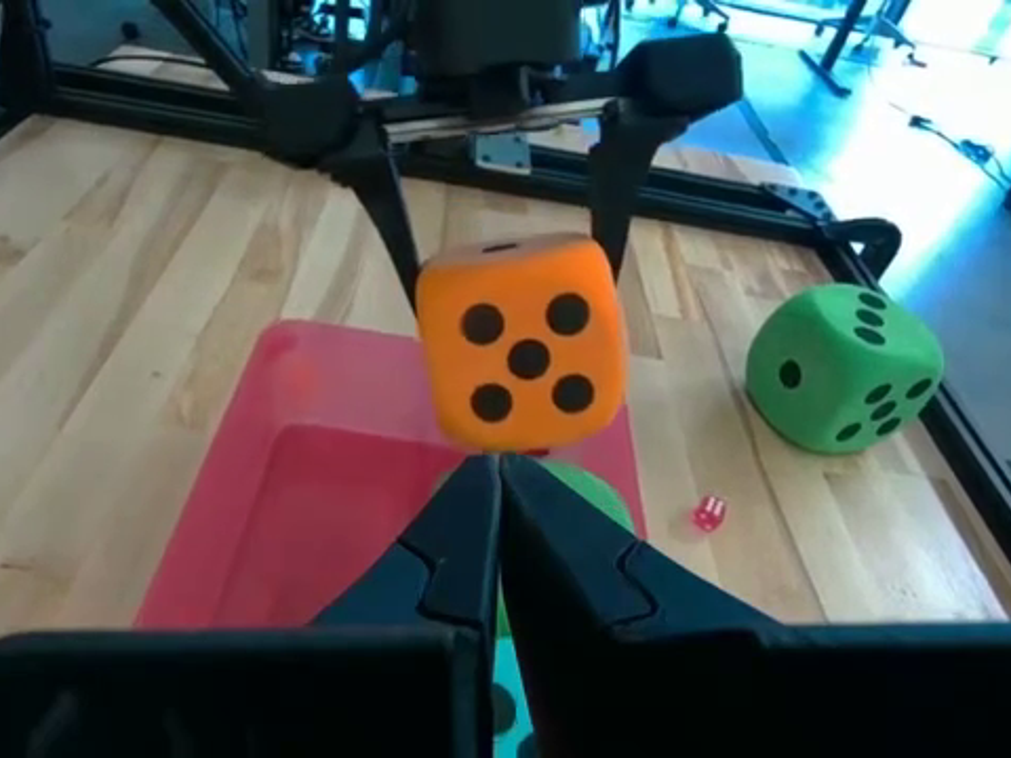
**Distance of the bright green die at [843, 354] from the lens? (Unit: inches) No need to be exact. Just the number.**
15

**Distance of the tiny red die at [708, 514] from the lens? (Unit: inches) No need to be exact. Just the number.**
15

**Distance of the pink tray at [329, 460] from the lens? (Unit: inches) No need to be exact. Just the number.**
15

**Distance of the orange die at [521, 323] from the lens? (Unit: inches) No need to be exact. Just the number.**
8

